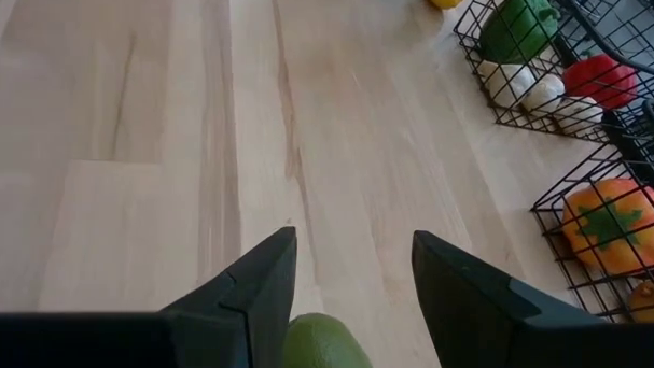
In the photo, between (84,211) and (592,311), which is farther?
(592,311)

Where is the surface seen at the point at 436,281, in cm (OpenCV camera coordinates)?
(2.8, 2.4, 8.8)

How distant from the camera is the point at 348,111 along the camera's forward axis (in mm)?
306

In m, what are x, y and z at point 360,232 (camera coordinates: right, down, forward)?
(0.024, 0.035, 0.248)

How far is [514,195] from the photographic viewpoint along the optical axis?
13.43 inches

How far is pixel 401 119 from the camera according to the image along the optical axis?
1.079 feet

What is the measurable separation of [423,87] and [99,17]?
0.968 ft

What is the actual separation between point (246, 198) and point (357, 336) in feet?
0.36

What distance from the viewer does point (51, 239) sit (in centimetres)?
17.3

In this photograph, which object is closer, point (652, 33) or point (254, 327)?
point (254, 327)

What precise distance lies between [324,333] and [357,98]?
0.707ft

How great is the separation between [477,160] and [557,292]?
0.13m

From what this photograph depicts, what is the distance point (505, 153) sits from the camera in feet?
1.22

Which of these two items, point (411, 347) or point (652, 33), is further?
point (652, 33)

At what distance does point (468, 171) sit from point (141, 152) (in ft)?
0.90

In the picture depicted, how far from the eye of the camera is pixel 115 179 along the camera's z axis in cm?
19.9

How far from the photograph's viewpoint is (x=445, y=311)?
8.4 centimetres

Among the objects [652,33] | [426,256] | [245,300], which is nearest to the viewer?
[245,300]

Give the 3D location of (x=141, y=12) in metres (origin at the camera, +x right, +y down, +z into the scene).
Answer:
(-0.144, -0.133, 0.268)

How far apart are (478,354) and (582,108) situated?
462 millimetres

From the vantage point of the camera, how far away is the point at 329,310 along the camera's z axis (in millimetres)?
211

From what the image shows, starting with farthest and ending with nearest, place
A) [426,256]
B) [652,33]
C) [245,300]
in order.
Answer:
[652,33]
[426,256]
[245,300]

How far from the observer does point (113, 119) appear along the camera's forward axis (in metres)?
0.22
